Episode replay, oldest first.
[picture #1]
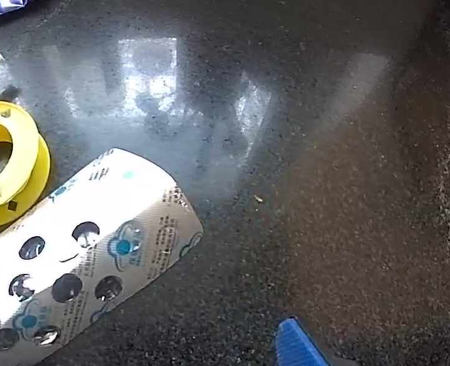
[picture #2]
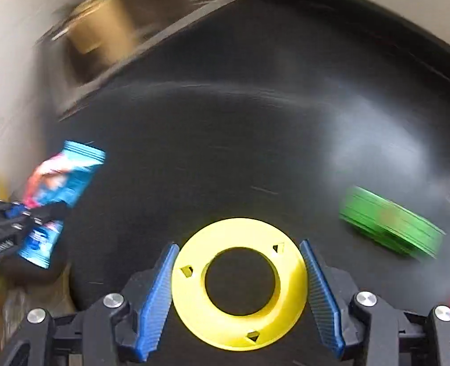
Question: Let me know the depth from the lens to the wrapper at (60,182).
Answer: About 0.212 m.

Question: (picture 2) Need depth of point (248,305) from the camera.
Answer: About 0.220 m.

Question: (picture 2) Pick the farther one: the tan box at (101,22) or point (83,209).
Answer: The tan box at (101,22).

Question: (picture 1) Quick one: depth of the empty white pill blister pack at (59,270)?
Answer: About 0.123 m.

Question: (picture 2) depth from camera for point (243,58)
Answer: About 0.358 m.

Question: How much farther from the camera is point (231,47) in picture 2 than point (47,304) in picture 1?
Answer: 0.259 m.

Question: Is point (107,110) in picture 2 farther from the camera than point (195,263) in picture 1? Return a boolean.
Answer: True

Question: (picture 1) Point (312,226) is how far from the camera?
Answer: About 0.172 m.

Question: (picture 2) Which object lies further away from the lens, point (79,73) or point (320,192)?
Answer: Point (79,73).

